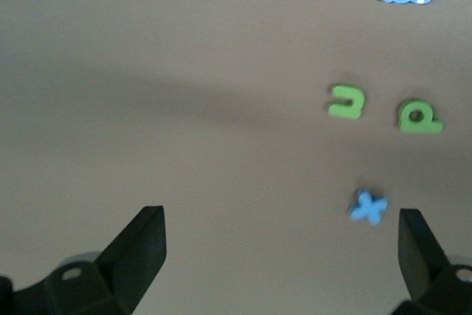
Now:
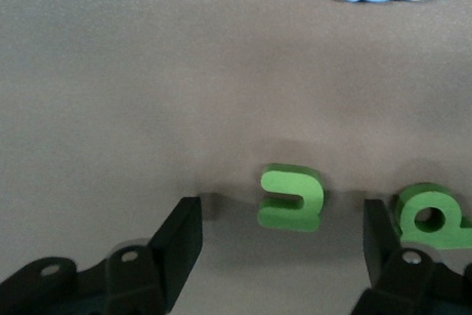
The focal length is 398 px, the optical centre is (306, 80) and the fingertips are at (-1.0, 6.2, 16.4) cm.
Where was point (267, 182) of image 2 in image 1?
[335, 92]
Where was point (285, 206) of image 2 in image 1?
[343, 105]
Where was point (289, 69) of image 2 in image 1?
[350, 34]
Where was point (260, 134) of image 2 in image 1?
[332, 68]
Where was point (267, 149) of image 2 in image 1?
[336, 75]
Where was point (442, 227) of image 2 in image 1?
[422, 120]
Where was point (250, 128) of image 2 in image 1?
[328, 63]
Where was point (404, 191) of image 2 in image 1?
[405, 101]
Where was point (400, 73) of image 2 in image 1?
[408, 40]
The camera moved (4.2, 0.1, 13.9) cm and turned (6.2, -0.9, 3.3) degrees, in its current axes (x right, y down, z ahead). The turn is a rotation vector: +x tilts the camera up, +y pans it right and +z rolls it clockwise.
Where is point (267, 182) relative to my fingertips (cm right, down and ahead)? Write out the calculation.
In image 1: (335, 92)
Lens distortion: small
Corrected for the turn = (335, 92) rotated by (-6.2, 0.9, -3.3) degrees = (343, 134)
Disparity in x = 343 − 267 = 76 px
Pixels from centre = 343 − 306 = 37 px
Depth = (focal length × move right − pixels from centre × move ahead) ÷ disparity = (398 × 4.2 − 37 × 13.9) ÷ 76 = (1671.6 − 514.3) ÷ 76 = 1157.3 ÷ 76 = 15.2 cm
Right of the camera = (x − centre x) × depth ÷ focal length = (267 − 306) × 15.2 ÷ 398 = -1.5 cm
Down from the camera = (y − centre y) × depth ÷ focal length = (182 − 80) × 15.2 ÷ 398 = 3.9 cm
From the fingertips = (right, down, depth) − fingertips = (-1.5, 3.9, 15.2) − (-1.0, 6.2, 16.4) = (-0.5, -2.3, -1.2) cm
Would closing now pinch that exact spot? no
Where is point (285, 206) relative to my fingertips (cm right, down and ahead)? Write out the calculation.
In image 1: (343, 105)
Lens distortion: small
Corrected for the turn = (343, 105) rotated by (-6.2, 0.9, -3.3) degrees = (352, 146)
Disparity in x = 352 − 285 = 67 px
Pixels from centre = 352 − 306 = 46 px
Depth = (focal length × move right − pixels from centre × move ahead) ÷ disparity = (398 × 4.2 − 46 × 13.9) ÷ 67 = (1671.6 − 639.4) ÷ 67 = 1032.2 ÷ 67 = 15.4 cm
Right of the camera = (x − centre x) × depth ÷ focal length = (285 − 306) × 15.4 ÷ 398 = -0.8 cm
Down from the camera = (y − centre y) × depth ÷ focal length = (206 − 80) × 15.4 ÷ 398 = 4.9 cm
From the fingertips = (right, down, depth) − fingertips = (-0.8, 4.9, 15.4) − (-1.0, 6.2, 16.4) = (0.2, -1.3, -1.0) cm
Would closing now pinch that exact spot? maybe
